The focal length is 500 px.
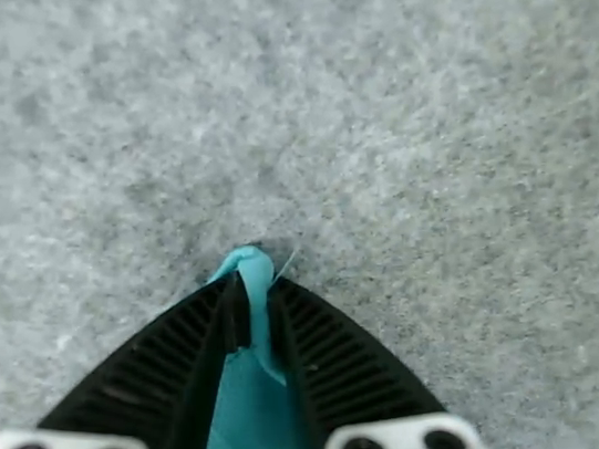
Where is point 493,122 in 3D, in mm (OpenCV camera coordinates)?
(41, -22, 108)

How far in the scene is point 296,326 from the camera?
0.106 metres

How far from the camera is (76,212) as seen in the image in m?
0.107

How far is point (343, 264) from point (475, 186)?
3.4cm

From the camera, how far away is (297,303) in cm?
11.2

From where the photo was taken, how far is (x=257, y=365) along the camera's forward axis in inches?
4.83

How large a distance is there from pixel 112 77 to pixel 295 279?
6.0 centimetres

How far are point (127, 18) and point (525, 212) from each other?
0.095 meters

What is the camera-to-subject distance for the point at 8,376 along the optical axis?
123 millimetres

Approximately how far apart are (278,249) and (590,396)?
0.098 metres

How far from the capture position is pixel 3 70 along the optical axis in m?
0.093

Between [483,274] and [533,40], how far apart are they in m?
0.054

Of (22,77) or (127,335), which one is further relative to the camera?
(127,335)

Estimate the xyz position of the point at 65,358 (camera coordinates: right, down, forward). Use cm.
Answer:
(-5.7, 3.3, 12.3)

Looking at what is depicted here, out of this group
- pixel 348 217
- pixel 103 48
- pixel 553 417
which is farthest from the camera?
pixel 553 417

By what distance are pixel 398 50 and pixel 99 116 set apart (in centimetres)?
6.1

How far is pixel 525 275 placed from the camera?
0.126m

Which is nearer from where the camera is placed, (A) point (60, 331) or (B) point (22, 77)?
(B) point (22, 77)

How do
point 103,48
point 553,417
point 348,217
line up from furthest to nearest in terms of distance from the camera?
point 553,417 → point 348,217 → point 103,48

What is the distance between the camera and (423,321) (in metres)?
0.129

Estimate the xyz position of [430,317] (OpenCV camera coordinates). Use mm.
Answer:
(32, 23, 129)

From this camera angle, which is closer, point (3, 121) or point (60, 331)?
point (3, 121)

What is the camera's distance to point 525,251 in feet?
0.404
